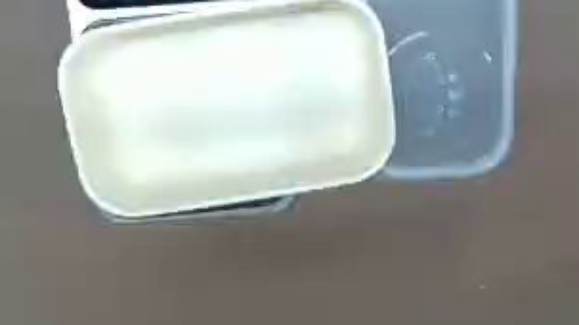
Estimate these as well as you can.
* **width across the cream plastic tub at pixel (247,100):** 12.4 cm
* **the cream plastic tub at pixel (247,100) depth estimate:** 50.2 cm
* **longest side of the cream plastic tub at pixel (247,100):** 20.0 cm
